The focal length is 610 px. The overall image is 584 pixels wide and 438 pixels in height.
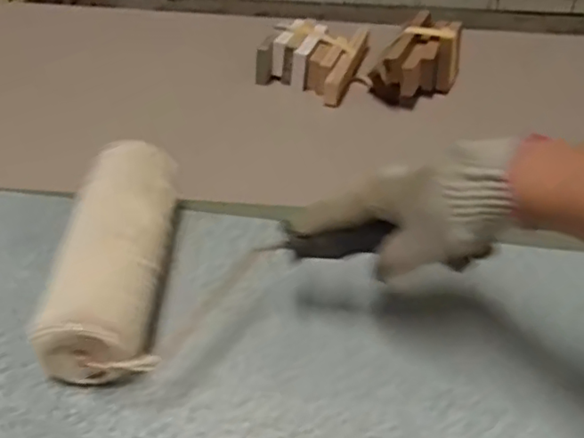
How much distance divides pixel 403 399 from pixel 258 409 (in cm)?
10.5

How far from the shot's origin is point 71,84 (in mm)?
1029

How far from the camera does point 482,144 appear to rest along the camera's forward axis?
0.39 metres

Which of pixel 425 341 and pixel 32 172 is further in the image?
pixel 32 172

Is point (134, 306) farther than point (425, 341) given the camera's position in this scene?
No

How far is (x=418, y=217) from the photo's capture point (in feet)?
1.33

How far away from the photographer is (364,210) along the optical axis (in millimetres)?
427

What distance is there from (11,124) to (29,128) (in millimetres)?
29

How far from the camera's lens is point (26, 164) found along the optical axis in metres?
1.02

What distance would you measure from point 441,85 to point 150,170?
51.7cm

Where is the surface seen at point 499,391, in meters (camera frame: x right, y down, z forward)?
(0.152, 0.126, 0.449)

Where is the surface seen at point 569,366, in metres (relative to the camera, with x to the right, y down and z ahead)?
(0.216, 0.115, 0.479)

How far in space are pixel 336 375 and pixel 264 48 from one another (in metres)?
0.56

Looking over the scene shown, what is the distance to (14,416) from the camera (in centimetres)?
41.8

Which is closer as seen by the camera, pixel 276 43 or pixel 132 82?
pixel 276 43

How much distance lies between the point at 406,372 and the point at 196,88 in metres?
0.73

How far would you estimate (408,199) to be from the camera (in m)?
0.41

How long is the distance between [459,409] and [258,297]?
18.0cm

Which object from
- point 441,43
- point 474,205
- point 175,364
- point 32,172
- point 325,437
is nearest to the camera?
point 474,205

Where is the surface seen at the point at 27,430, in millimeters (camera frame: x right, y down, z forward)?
(-176, 141, 408)

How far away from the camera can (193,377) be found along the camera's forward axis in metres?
0.45

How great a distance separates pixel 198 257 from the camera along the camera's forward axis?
21.72 inches

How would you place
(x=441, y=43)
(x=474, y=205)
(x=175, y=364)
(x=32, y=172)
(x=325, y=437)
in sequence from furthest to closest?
(x=32, y=172) > (x=441, y=43) > (x=175, y=364) > (x=325, y=437) > (x=474, y=205)
